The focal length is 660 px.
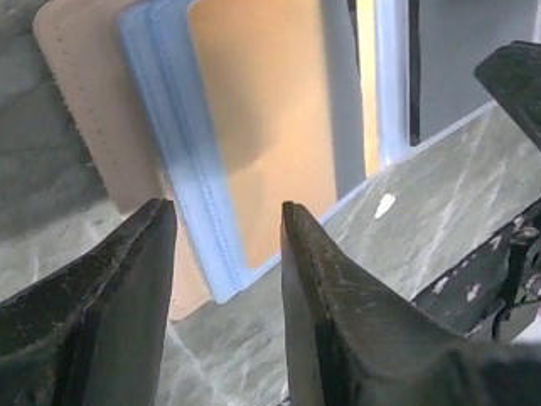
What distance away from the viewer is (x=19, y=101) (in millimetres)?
125

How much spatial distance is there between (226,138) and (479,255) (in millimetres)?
207

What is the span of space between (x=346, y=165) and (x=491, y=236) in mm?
158

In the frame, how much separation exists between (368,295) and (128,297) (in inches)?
1.45

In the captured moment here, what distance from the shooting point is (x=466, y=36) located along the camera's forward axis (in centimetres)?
19.2

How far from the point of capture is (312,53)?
0.516ft

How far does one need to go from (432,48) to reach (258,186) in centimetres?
6.6

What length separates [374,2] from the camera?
0.537 feet

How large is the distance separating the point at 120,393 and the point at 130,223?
39 millimetres

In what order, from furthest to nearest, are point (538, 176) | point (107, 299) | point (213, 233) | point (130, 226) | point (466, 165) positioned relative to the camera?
point (538, 176) → point (466, 165) → point (213, 233) → point (130, 226) → point (107, 299)

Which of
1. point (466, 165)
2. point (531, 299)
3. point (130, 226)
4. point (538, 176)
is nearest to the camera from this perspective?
point (130, 226)

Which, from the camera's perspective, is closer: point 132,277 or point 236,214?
point 132,277

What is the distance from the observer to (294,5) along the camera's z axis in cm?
14.5

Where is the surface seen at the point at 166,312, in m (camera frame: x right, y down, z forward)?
(-0.022, 0.023, 0.143)

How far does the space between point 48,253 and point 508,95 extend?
11.5cm

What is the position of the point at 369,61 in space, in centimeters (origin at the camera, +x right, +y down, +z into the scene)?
(2.7, -3.8, 17.5)

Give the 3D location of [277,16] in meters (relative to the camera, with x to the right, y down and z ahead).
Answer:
(0.001, -0.042, 0.143)

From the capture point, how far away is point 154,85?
0.13 m

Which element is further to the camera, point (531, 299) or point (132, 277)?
point (531, 299)

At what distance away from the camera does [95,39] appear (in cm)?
12.5

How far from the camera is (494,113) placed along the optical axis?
0.842 feet

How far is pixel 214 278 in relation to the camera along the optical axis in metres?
0.18
